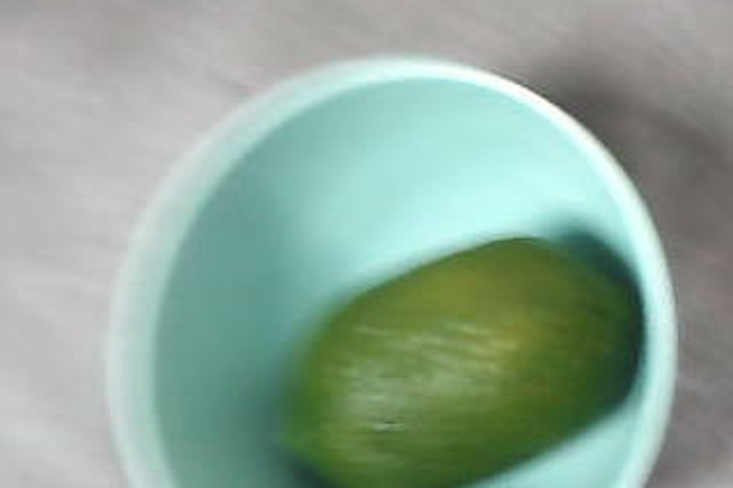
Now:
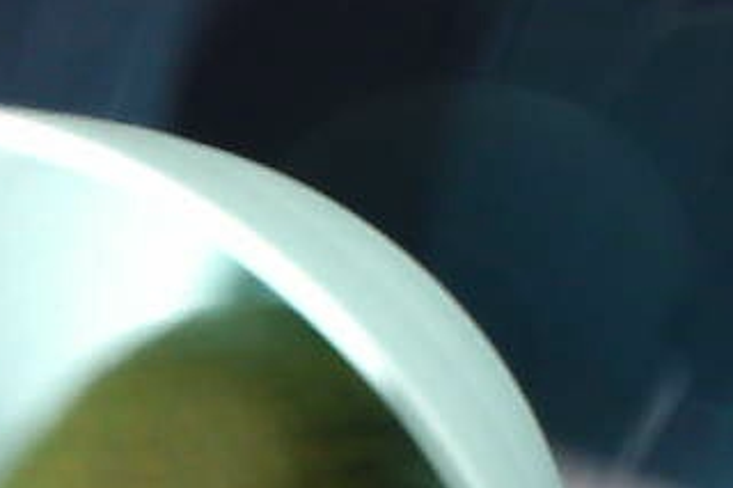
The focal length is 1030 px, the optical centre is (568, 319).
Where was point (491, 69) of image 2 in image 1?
out of view
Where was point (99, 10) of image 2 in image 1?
out of view
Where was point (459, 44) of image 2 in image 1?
out of view
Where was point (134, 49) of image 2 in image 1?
out of view
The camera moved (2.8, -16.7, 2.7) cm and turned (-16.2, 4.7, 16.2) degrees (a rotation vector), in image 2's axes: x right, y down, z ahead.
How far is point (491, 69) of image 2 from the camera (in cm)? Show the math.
In image 1: out of view, so can't triangulate
Depth ~ 17.3 cm
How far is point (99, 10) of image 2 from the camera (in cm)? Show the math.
In image 1: out of view, so can't triangulate
Depth ~ 18.2 cm
